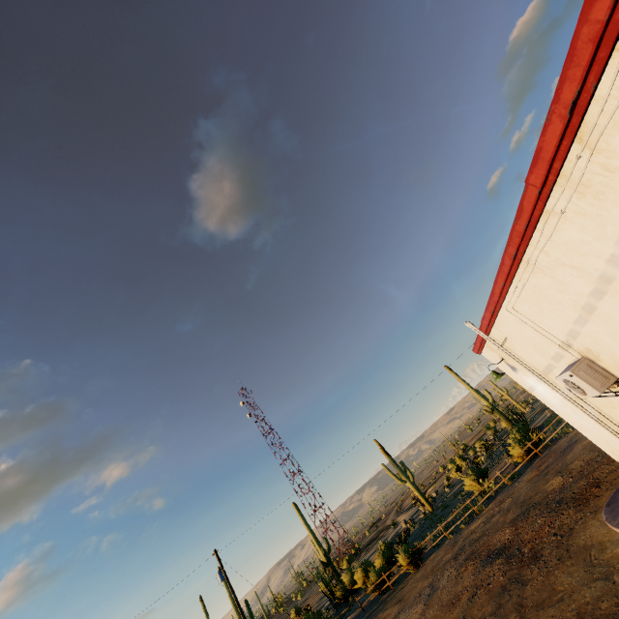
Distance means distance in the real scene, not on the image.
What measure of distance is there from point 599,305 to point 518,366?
185 inches

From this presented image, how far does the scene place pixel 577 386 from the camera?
5.58 meters

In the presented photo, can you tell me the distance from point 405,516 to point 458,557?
61.4 metres

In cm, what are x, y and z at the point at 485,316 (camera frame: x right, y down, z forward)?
(417, 17, 736)

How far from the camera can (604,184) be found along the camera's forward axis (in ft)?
9.75

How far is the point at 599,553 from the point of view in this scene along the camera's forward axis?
7.28 m

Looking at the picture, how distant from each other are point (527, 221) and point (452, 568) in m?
16.5

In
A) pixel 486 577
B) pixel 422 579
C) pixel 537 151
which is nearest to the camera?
pixel 537 151

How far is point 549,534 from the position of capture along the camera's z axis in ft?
31.7

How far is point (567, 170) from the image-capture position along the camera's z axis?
315 centimetres

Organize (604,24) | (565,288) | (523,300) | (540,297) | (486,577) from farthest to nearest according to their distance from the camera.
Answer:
(486,577) → (523,300) → (540,297) → (565,288) → (604,24)

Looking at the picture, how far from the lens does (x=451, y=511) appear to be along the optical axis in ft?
90.0

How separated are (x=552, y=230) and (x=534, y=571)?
33.0 ft

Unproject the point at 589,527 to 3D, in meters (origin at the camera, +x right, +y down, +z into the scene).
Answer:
(7.56, 5.89, 8.36)

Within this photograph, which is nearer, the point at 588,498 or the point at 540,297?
the point at 540,297

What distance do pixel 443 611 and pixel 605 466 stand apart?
296 inches

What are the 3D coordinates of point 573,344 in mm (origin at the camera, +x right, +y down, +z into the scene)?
(4690, 628, 5508)

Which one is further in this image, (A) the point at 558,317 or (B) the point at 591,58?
(A) the point at 558,317

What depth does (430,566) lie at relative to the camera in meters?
17.5

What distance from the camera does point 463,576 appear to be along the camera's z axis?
12.0 m

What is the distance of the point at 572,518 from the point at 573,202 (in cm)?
1085

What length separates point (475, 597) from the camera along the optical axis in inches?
393

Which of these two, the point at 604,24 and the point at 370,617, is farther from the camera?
the point at 370,617
